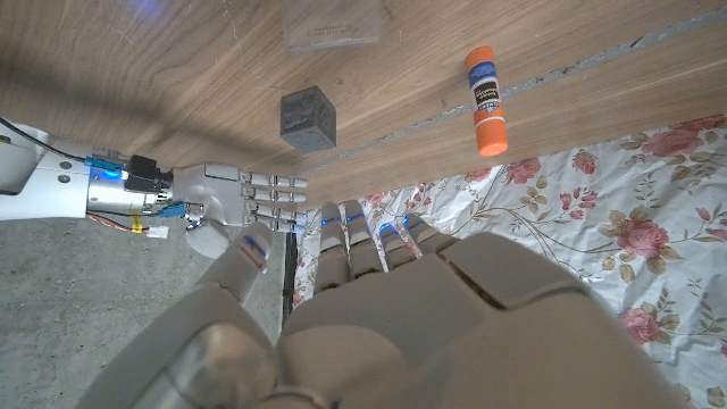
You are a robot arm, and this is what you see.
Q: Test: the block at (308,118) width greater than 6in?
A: No.
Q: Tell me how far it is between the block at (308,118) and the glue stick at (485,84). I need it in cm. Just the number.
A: 20.0
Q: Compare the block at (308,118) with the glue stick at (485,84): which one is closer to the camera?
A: glue stick
